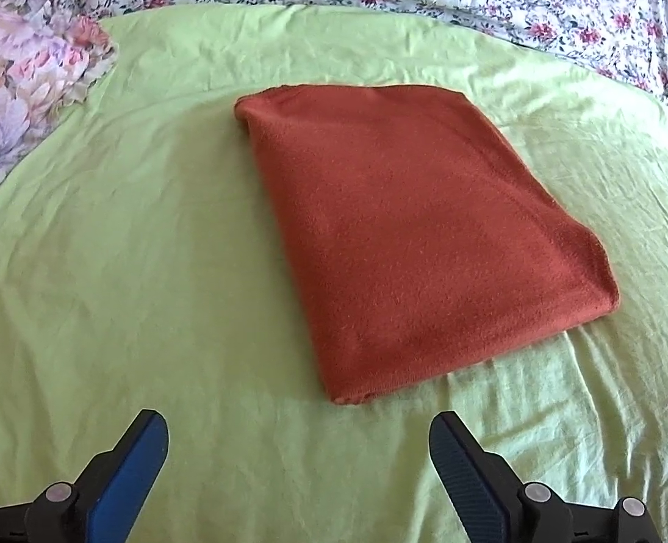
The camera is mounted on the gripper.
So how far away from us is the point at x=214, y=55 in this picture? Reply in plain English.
The point at x=214, y=55 appears at a camera distance of 16.7 in.
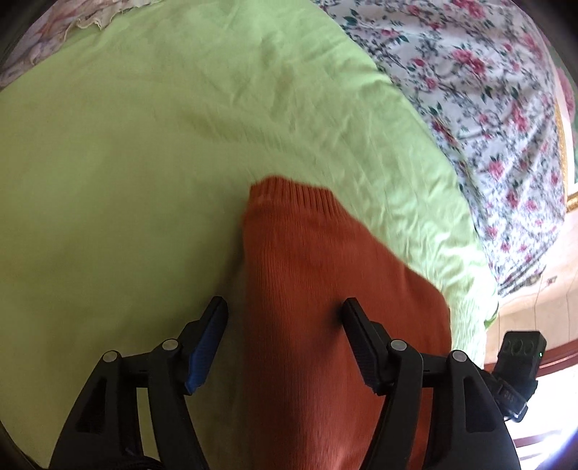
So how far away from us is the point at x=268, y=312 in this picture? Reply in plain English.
The point at x=268, y=312 appears at a camera distance of 3.7 in.
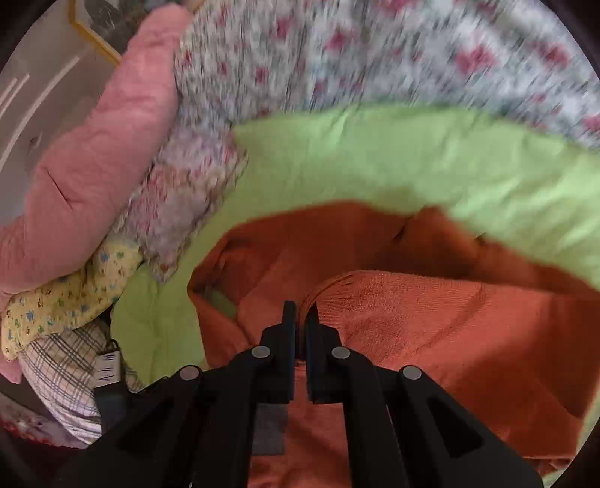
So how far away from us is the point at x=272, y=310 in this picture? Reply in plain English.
The point at x=272, y=310 appears at a camera distance of 11.7 in.
